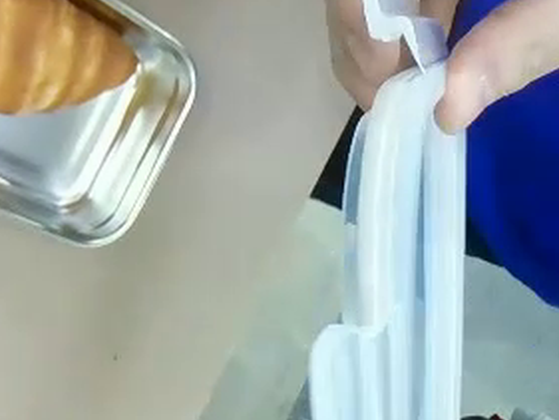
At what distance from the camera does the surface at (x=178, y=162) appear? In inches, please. 19in
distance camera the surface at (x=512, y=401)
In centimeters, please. 281cm
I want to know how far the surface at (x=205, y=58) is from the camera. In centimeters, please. 48cm
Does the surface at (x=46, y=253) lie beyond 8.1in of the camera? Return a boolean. True
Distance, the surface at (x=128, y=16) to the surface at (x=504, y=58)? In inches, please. 10in
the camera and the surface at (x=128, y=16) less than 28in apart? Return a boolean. True
